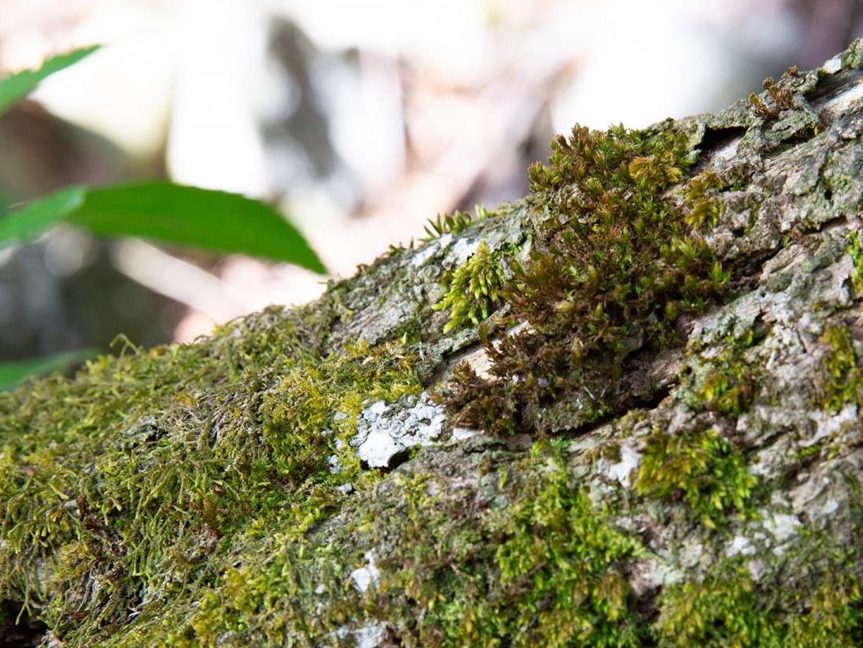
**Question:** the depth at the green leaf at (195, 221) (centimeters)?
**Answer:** about 29.4 centimeters

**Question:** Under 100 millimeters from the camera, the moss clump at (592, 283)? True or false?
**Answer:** false

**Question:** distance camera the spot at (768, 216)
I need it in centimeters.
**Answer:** about 18.7 centimeters

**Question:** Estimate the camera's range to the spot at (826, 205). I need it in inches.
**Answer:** about 7.2 inches

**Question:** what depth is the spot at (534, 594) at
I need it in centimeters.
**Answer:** about 17.2 centimeters

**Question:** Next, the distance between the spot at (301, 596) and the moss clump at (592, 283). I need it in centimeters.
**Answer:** about 7.4 centimeters

